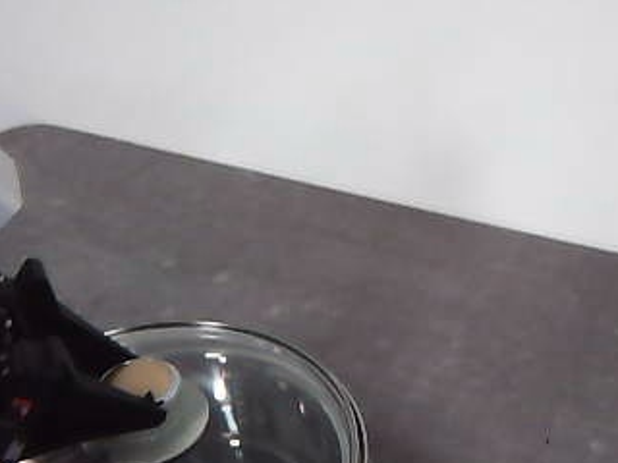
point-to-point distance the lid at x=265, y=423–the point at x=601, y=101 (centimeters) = 45.1
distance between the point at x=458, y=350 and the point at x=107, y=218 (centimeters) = 43.0
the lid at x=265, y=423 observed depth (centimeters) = 59.9
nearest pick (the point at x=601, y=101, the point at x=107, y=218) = point at x=601, y=101
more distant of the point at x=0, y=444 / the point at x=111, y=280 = point at x=111, y=280
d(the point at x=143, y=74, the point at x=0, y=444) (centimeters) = 66.6
